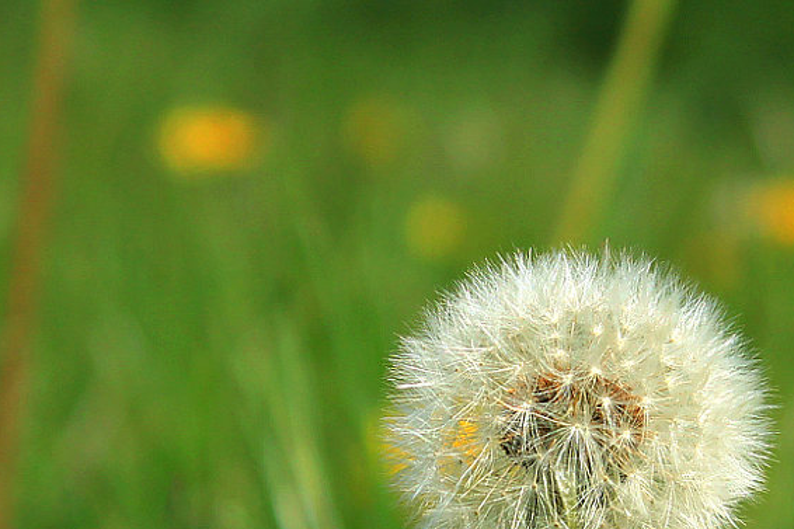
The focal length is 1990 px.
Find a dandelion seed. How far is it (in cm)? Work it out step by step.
Location: (575, 423)
Edge pixels: (387, 420), (765, 423)
Size in the image = sqrt((765 - 387)**2 + (423 - 420)**2) = 378 px
Physical size ~ 4.5 cm
Depth = focal length * physical size / size in the image = 1990 * 4.5 / 378 = 23.7 cm
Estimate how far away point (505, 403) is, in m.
0.235
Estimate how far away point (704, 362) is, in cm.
24.3
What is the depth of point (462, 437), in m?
0.236
